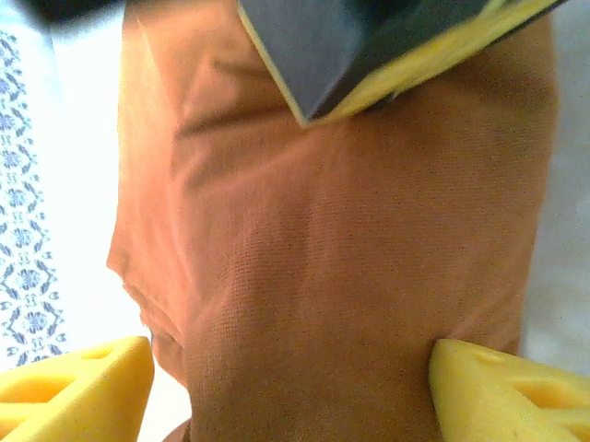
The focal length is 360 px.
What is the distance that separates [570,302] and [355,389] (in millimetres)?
65

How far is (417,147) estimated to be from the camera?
9.4 cm

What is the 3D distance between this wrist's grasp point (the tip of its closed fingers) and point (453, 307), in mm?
44

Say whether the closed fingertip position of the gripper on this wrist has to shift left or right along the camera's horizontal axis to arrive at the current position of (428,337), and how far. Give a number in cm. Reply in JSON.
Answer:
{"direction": "right", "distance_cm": 3.5}

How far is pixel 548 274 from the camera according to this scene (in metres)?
0.10

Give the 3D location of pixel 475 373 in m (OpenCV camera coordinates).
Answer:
(0.038, 0.031, 0.074)

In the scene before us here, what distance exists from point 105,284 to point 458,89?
0.47 metres

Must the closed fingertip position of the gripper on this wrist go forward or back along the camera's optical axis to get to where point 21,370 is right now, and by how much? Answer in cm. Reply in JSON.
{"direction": "back", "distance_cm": 2.2}

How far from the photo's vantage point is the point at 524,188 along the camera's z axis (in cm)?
9.5

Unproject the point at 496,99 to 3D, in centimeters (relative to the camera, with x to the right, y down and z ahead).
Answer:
(5.5, -3.3, 9.5)

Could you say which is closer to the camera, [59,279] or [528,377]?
[528,377]

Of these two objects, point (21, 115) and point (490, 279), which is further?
point (21, 115)

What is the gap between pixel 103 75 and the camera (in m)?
0.37

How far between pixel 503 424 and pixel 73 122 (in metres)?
0.57

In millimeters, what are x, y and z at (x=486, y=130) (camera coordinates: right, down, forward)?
(52, -25, 94)

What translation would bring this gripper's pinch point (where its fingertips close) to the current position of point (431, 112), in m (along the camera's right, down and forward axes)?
(0.037, -0.063, 0.001)

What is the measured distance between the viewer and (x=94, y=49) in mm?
386

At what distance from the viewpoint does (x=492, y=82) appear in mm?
94

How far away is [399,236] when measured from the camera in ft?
0.30

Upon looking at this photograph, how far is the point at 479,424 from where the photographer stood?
0.07 metres

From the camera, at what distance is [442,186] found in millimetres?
93

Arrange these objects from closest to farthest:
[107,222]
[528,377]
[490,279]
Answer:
[528,377] → [490,279] → [107,222]

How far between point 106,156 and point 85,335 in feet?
0.92

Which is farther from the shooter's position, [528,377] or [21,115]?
[21,115]

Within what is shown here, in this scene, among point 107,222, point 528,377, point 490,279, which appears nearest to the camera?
point 528,377

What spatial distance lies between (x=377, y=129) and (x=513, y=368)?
0.06 meters
